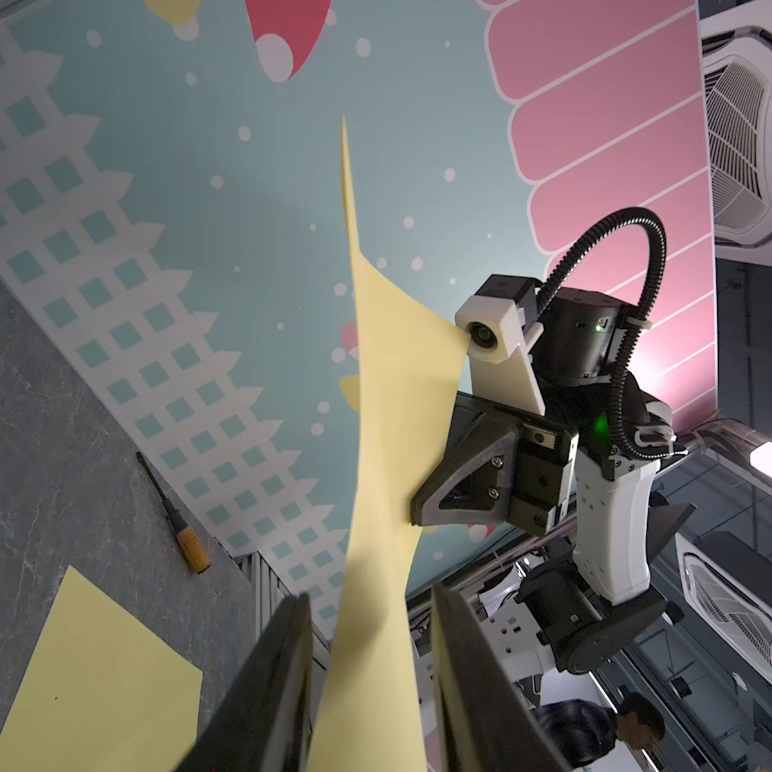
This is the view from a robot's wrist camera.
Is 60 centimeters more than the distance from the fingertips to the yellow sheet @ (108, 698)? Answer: Yep.
